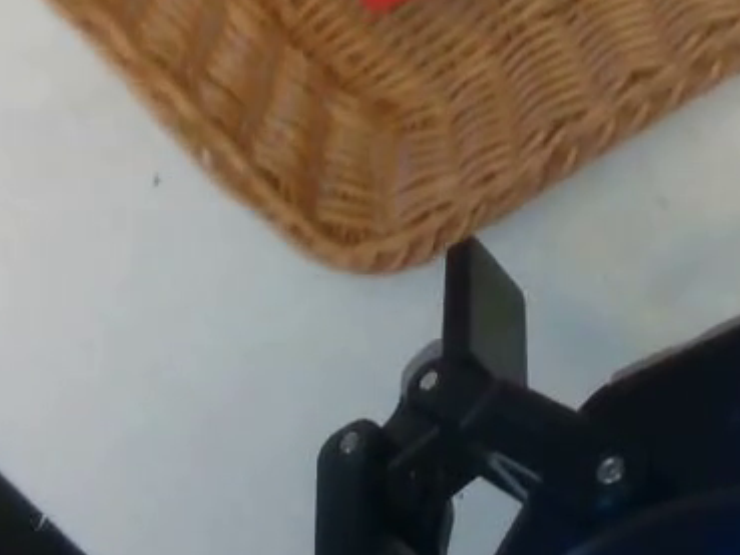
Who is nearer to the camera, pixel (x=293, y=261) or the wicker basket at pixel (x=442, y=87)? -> The wicker basket at pixel (x=442, y=87) is nearer the lens.
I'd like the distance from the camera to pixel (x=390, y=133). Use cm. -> Maybe 42 cm.
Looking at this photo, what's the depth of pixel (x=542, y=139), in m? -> It's about 0.37 m away.
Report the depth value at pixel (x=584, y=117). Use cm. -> About 36 cm.
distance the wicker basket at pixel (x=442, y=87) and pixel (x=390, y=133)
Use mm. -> The distance is about 24 mm.
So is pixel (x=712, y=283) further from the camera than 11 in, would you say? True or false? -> true
